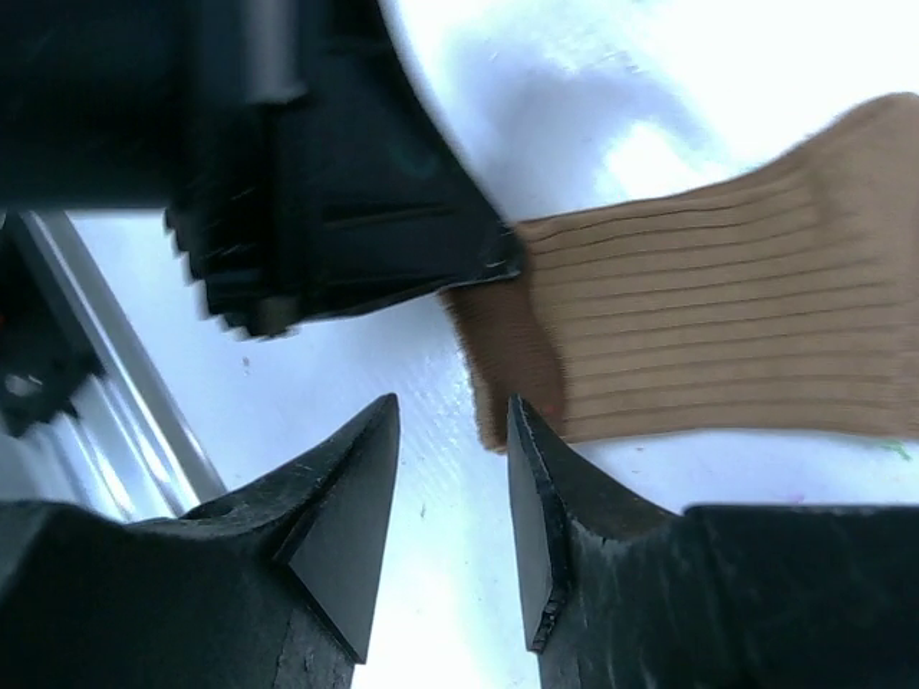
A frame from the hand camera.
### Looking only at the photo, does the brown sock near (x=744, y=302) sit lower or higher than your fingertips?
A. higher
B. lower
A

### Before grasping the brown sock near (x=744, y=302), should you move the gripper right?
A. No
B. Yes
B

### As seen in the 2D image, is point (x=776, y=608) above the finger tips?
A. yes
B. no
B

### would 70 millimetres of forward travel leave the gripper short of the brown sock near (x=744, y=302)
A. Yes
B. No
B

